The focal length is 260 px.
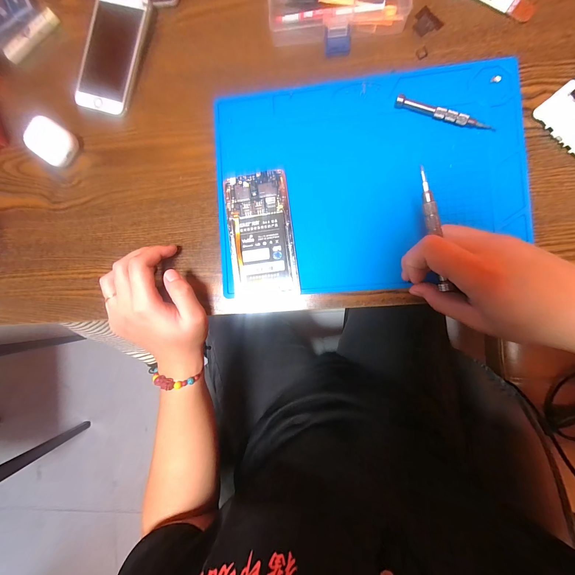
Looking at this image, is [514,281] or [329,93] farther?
[329,93]

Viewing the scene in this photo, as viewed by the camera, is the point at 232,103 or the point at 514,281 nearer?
the point at 514,281

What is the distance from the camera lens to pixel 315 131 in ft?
0.933

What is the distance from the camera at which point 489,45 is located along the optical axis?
268 millimetres

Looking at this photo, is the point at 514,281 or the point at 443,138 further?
the point at 443,138

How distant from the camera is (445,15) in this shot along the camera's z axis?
0.899ft

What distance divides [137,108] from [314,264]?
0.284 meters

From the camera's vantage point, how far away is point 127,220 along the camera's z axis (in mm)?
307

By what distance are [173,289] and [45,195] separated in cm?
22.8

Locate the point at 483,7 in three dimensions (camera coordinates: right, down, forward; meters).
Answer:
(0.205, -0.294, 0.270)

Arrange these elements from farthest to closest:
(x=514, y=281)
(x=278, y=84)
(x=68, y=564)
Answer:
(x=68, y=564) > (x=278, y=84) > (x=514, y=281)

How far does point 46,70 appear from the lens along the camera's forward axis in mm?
322

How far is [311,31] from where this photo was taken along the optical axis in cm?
28.0

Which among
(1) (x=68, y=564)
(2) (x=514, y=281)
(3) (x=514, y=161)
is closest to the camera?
(2) (x=514, y=281)

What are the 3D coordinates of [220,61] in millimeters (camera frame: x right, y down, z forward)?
(-76, -259, 295)

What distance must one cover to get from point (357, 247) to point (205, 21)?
0.318 m

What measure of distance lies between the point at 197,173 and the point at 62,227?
0.183 m

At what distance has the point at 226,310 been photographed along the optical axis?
29.1 cm

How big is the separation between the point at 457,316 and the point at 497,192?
5.56 inches

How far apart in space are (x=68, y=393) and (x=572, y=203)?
1600 millimetres

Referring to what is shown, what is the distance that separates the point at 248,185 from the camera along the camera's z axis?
11.13 inches

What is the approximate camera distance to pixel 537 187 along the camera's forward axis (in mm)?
261

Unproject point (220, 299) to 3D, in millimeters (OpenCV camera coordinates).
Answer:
(-76, 14, 291)
